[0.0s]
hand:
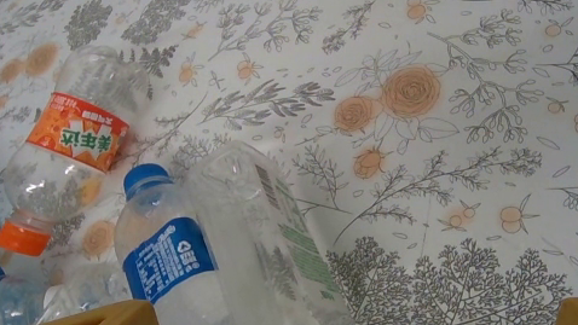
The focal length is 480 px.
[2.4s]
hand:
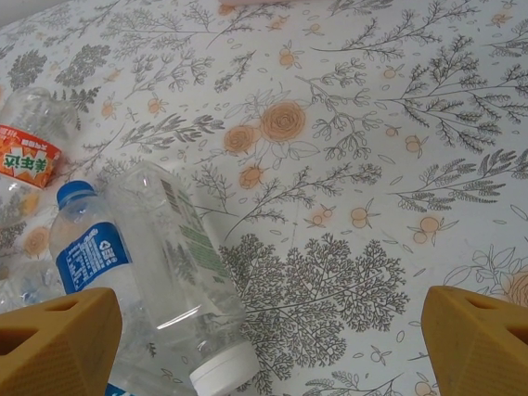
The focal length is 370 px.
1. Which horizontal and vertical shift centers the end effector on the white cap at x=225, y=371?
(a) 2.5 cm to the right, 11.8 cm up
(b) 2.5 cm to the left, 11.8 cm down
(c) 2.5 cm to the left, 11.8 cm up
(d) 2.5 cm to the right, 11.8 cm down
b
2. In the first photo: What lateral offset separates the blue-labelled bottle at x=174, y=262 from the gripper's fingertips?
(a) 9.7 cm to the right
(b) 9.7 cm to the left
b
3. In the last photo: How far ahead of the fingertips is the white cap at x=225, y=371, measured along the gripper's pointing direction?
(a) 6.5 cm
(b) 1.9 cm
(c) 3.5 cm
a
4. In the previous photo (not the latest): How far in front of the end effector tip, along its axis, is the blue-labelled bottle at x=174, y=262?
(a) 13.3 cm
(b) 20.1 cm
a
